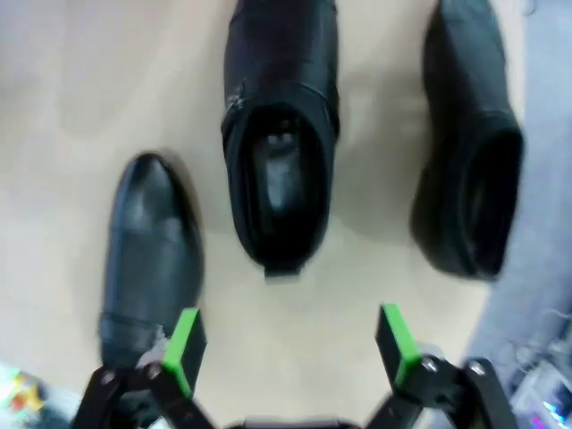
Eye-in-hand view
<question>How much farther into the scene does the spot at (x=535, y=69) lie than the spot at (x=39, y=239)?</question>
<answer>Roughly 71.0cm</answer>
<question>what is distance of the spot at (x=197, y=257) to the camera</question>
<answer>Roughly 29.5cm</answer>
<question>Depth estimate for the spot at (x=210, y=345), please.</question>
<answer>Roughly 34.2cm</answer>
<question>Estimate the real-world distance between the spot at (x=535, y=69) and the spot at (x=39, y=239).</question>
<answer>Roughly 172.3cm</answer>
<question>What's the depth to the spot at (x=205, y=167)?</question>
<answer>Roughly 28.4cm</answer>
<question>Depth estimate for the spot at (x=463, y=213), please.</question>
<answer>Roughly 20.3cm</answer>
